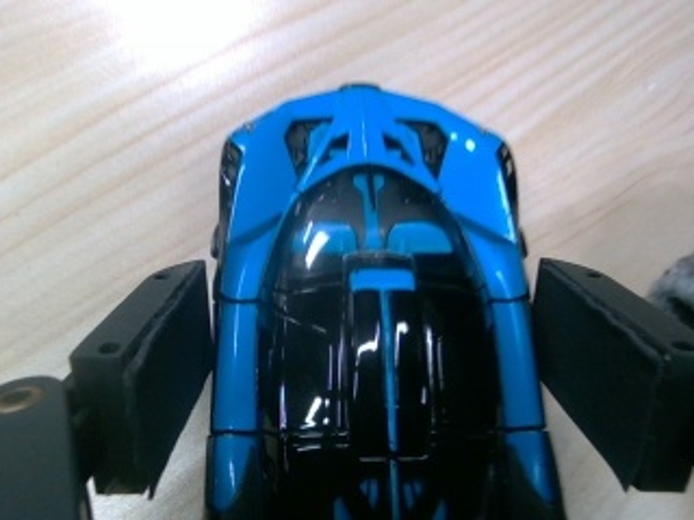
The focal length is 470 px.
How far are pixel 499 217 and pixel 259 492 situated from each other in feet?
0.226

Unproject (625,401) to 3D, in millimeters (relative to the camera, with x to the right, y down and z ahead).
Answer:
(39, 20, 67)

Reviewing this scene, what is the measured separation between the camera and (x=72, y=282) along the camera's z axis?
11.7cm

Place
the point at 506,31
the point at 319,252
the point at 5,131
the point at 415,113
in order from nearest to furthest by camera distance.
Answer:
the point at 319,252
the point at 415,113
the point at 5,131
the point at 506,31

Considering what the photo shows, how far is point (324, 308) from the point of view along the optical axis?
79 mm

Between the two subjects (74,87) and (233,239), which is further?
(74,87)

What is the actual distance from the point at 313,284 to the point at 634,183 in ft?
0.352

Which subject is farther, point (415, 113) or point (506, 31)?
point (506, 31)

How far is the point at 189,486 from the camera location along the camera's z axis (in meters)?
0.101

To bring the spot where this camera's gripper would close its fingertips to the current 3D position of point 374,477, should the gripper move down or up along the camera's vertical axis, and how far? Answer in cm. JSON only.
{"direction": "down", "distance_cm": 2.4}

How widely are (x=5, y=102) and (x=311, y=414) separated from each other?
0.137 m

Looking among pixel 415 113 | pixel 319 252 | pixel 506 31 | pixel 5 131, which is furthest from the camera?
pixel 506 31

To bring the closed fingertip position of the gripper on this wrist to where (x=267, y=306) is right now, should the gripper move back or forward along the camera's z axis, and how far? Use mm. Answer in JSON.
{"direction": "back", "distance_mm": 32}

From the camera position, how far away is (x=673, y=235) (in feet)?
0.432

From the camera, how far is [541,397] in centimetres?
8.2

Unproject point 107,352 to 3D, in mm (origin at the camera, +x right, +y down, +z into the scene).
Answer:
(-32, 12, 62)

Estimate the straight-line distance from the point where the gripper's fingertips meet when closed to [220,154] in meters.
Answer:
0.059

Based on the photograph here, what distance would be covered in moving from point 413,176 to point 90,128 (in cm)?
9.7

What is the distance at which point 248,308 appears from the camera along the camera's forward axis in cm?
8.3

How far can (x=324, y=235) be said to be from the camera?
8.8 centimetres

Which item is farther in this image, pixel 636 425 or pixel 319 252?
pixel 319 252

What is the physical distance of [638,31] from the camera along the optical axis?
0.526ft

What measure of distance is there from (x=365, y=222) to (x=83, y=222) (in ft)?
0.268

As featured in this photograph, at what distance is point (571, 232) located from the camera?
0.427ft

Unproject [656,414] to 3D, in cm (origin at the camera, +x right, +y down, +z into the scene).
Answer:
(4.0, 2.0, 6.2)

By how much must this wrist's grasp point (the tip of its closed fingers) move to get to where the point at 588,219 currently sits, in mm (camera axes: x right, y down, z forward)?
(62, -19, 18)

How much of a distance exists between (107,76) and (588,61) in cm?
15.3
